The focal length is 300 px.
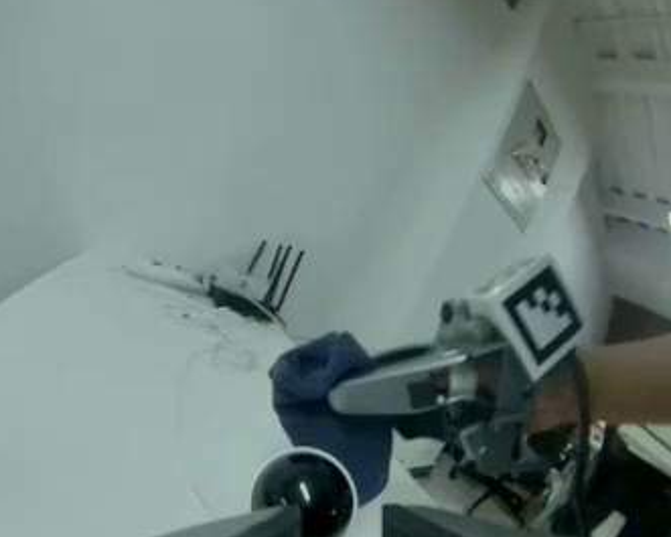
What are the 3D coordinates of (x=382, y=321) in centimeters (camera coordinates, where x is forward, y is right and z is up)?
(127.9, 20.0, -21.9)

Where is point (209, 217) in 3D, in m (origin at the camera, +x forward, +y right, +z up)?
(1.009, -0.415, 0.182)

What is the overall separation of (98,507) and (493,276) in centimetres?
159.9

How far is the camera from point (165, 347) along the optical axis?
0.45 m

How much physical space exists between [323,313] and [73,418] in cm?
105.9

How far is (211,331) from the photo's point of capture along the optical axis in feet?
2.00

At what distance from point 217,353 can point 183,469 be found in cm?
30.3

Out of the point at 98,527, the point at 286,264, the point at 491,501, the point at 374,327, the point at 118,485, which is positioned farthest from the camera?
the point at 491,501

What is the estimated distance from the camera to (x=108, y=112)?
2.607ft

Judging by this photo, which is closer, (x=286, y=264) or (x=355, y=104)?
(x=286, y=264)

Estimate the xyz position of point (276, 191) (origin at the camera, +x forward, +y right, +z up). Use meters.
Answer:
(1.094, -0.203, 0.275)

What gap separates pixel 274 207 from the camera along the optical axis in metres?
1.10

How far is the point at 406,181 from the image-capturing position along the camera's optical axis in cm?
131.4

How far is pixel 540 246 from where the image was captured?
62.38 inches

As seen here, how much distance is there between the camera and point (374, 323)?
4.260ft

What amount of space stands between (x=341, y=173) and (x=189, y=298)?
28.57 inches

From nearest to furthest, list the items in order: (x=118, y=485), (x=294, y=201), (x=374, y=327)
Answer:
(x=118, y=485), (x=294, y=201), (x=374, y=327)

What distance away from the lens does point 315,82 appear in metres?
1.07

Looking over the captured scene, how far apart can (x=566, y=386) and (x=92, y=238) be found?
114.9 centimetres

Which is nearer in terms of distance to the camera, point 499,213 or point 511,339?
point 511,339

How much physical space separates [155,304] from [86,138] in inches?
24.10

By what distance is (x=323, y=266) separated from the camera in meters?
1.22

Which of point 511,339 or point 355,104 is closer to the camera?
point 511,339
